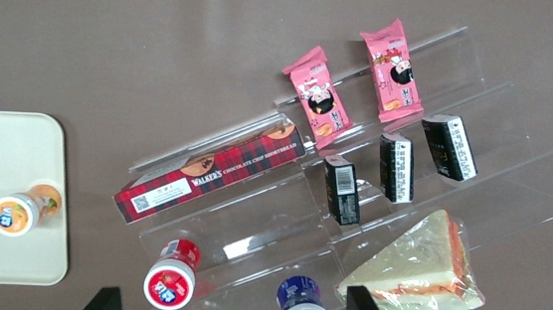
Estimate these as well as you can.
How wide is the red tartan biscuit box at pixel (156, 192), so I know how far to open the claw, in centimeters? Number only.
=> 4.2
